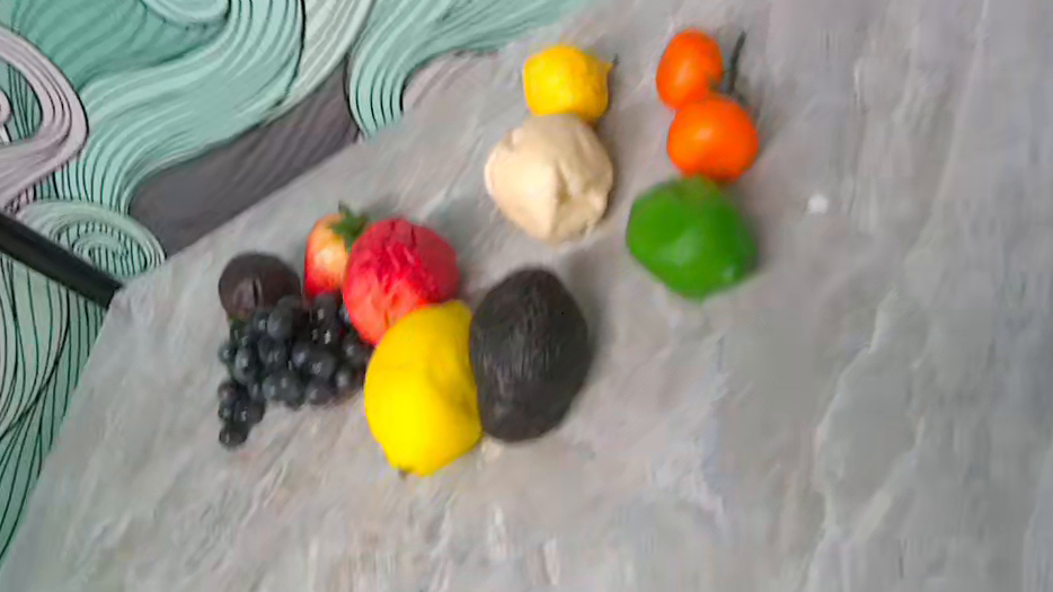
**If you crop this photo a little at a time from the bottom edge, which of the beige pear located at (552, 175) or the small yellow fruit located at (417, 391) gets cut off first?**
the small yellow fruit

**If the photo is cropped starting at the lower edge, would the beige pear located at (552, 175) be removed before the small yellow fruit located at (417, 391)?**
no

